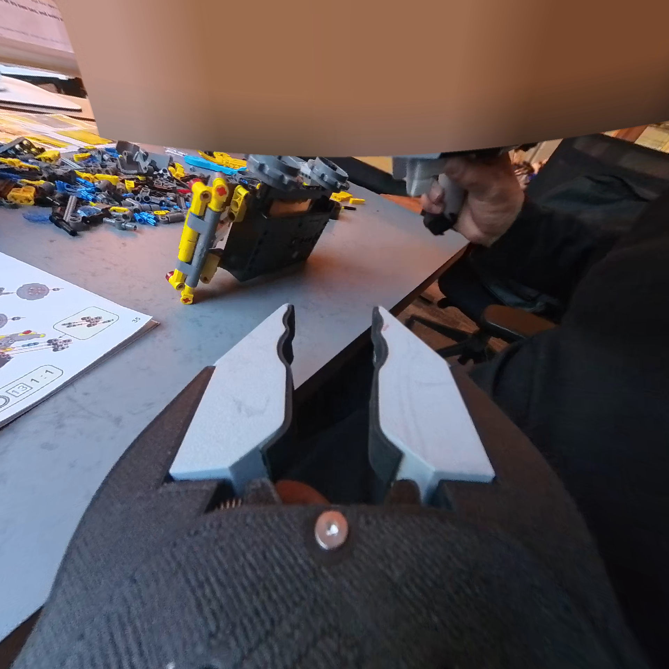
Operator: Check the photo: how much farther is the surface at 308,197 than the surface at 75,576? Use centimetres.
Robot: 18.7 cm
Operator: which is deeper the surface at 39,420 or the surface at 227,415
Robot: The surface at 39,420
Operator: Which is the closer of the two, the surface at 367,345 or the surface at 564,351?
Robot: The surface at 564,351
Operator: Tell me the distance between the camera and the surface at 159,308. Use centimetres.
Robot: 18.6 cm
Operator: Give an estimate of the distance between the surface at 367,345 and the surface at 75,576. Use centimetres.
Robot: 21.9 cm
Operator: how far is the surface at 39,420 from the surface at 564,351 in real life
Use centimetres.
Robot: 28.1 cm
